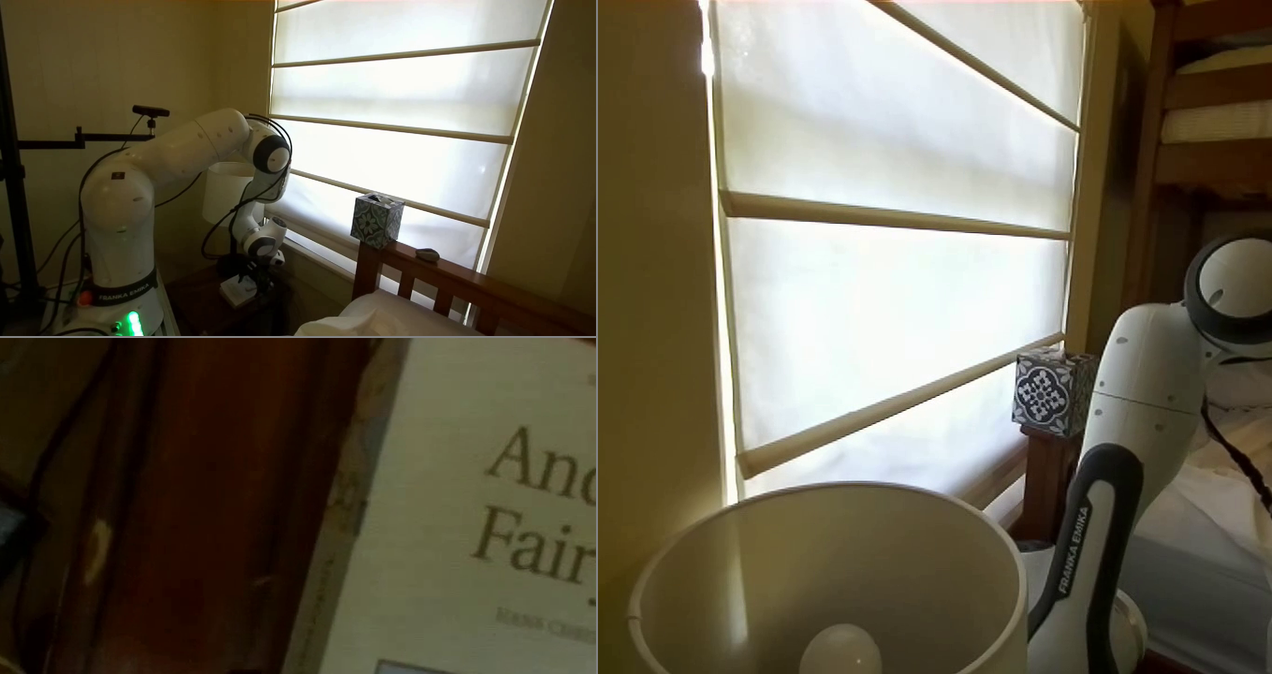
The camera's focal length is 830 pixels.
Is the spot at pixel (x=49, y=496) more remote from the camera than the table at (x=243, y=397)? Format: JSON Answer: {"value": true}
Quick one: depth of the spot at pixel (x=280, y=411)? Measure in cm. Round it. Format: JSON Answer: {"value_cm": 18}
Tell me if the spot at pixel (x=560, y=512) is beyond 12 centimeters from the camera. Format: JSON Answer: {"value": true}
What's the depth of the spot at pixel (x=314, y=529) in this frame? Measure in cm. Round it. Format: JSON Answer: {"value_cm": 18}
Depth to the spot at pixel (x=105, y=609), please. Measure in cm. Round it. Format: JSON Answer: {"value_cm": 17}
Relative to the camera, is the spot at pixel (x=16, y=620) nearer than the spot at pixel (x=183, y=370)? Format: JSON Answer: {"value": false}
